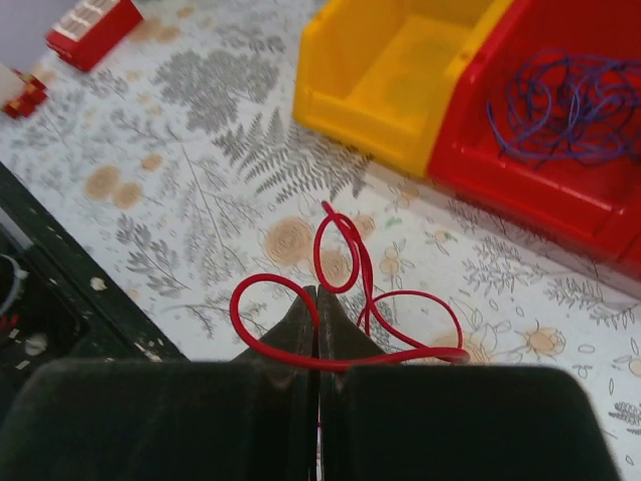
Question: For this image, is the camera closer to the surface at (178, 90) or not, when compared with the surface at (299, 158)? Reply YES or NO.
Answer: NO

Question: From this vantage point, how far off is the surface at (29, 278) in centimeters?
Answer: 35.1 cm

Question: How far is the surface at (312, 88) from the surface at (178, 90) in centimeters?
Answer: 18.5 cm

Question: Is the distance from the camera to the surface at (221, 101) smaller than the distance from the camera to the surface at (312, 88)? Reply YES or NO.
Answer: NO

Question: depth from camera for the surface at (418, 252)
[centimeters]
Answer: 27.6 cm

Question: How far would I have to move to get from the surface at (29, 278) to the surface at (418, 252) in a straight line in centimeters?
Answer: 33.8 cm

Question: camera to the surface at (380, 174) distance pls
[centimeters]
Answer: 31.0 cm

